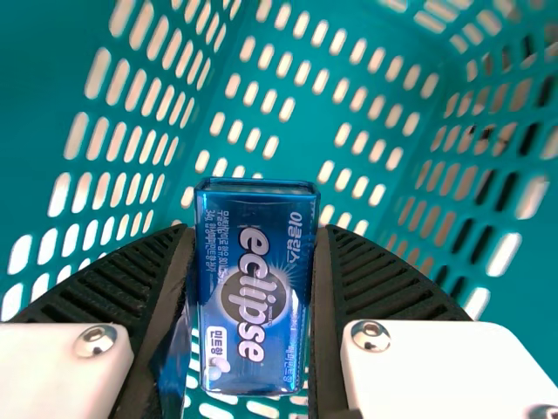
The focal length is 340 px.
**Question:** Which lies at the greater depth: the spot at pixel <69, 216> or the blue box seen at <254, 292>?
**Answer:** It would be the spot at pixel <69, 216>.

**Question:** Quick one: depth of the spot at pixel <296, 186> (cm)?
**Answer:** Looks like 11.5 cm.

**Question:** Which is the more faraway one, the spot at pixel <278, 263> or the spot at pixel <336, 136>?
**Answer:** Looks like the spot at pixel <336, 136>.

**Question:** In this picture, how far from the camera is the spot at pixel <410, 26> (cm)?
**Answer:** Estimated at 28.6 cm.

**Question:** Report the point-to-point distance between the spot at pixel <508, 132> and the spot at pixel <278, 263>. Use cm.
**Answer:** About 18.6 cm apart.

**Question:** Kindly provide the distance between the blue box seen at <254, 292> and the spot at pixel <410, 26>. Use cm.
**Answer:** roughly 27.6 cm

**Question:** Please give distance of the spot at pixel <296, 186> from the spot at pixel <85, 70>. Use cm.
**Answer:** Approximately 12.5 cm.

